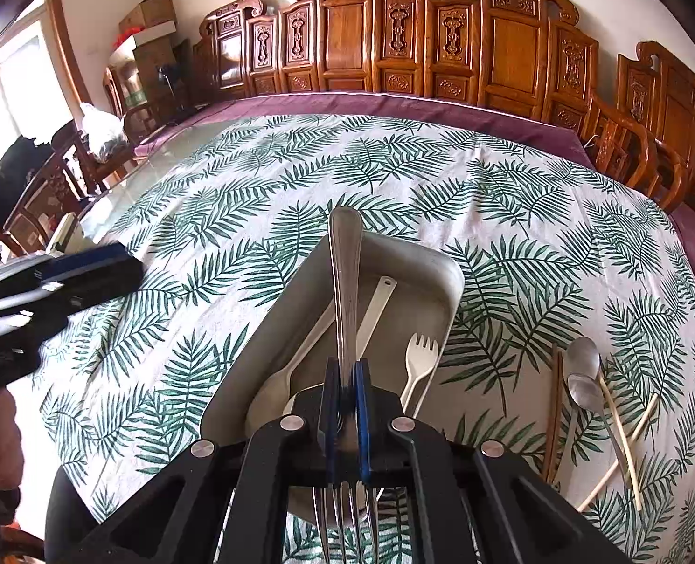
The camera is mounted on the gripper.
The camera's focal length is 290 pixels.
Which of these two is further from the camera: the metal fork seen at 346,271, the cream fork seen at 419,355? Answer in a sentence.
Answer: That would be the cream fork.
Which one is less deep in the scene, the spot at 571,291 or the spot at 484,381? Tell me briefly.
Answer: Should be the spot at 484,381.
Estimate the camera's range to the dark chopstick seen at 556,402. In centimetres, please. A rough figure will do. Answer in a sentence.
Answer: The depth is 18 cm.
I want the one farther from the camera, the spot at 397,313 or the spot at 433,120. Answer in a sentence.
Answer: The farther one is the spot at 433,120.
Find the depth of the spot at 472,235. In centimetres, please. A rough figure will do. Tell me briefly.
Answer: 30 cm or so.
